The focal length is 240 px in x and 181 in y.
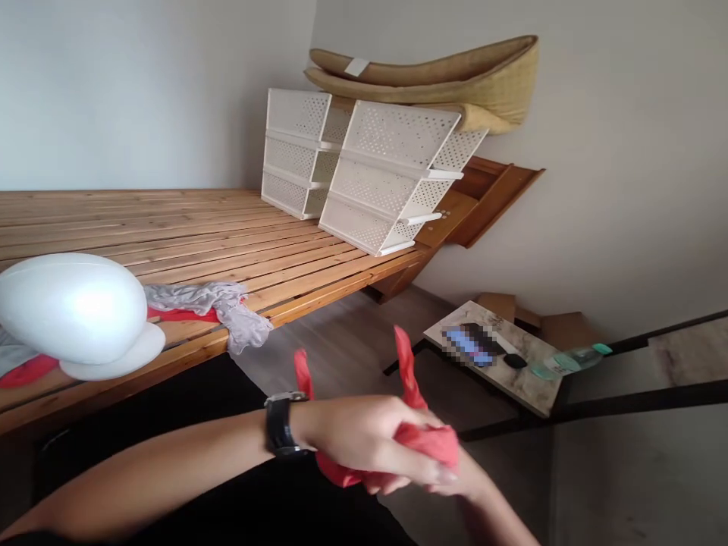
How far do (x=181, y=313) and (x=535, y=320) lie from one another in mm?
1573

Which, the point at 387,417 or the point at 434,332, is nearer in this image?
the point at 387,417

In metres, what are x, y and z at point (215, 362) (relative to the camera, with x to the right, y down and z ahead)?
(-0.391, 0.314, 0.559)

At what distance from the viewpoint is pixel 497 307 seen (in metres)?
1.291

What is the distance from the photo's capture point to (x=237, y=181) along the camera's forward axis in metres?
1.456

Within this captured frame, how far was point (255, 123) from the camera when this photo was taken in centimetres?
134.0

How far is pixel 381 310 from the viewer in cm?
150.5

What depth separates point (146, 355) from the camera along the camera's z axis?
0.417m

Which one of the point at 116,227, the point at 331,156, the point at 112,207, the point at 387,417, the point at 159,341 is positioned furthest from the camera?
the point at 331,156

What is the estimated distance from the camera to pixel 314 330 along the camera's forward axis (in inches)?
47.44

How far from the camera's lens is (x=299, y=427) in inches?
8.10

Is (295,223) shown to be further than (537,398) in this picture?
Yes

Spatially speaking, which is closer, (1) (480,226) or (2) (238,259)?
(2) (238,259)

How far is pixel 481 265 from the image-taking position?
1686 millimetres

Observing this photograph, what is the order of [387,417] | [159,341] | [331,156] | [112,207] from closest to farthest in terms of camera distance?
[387,417], [159,341], [112,207], [331,156]

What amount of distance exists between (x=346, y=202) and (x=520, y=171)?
74.8 centimetres

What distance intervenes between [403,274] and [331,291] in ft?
1.989

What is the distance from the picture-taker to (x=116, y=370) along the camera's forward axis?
0.374 m

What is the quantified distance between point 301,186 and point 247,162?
0.649m

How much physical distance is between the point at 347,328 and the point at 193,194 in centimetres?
132.6

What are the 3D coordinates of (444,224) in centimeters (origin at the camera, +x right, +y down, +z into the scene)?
(39.3, -33.1, 129.3)

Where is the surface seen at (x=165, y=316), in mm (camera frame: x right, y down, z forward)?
(-494, 146, 509)

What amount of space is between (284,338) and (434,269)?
3.633 ft
